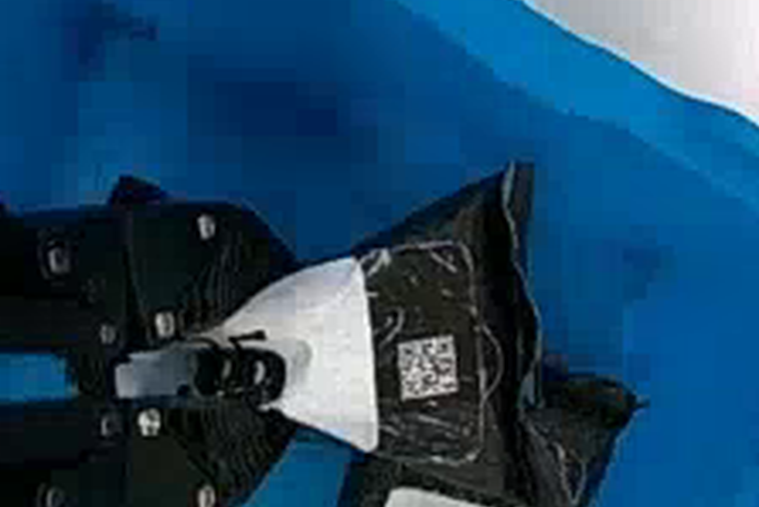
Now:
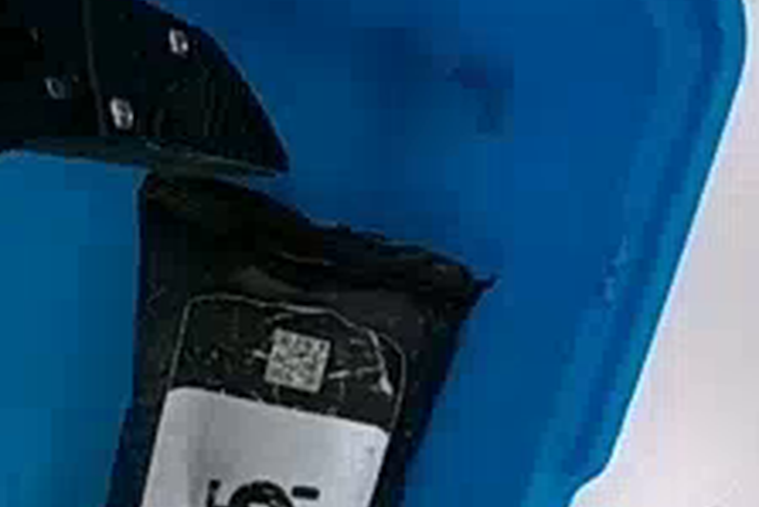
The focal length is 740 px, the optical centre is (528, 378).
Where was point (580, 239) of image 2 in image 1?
[737, 413]
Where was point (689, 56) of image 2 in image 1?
out of view
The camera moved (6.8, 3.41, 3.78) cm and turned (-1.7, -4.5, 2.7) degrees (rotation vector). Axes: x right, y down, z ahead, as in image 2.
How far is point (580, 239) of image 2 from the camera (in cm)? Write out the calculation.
Same point in image 1: (737, 413)
Lens distortion: small
Corrected for the turn = (737, 413) rotated by (1.7, 4.5, -2.7) degrees = (802, 380)
Shift in x = 802 - 580 = 222 px
Pixels from centre = 802 - 528 = 274 px
Depth = (focal length * move right - pixels from centre * move ahead) / shift = (740 * 6.8 - 274 * 3.78) / 222 = (5032 - 1035.72) / 222 = 3996.28 / 222 = 18.0 cm
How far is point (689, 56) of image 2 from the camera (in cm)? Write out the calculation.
Same point in image 1: out of view, so can't triangulate
Depth by eye: about 15.9 cm
